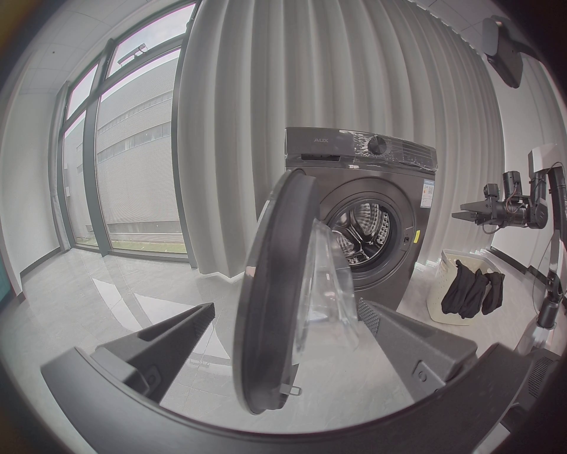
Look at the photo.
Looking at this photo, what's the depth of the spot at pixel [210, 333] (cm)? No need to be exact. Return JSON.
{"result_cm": 62}
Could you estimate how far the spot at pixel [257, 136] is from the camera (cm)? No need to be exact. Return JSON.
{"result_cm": 78}
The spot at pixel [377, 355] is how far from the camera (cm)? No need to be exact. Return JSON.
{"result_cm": 48}
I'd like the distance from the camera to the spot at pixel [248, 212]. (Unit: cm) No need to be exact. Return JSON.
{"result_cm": 92}
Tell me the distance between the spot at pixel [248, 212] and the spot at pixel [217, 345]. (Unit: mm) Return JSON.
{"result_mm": 733}
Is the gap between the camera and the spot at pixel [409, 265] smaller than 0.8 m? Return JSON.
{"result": true}
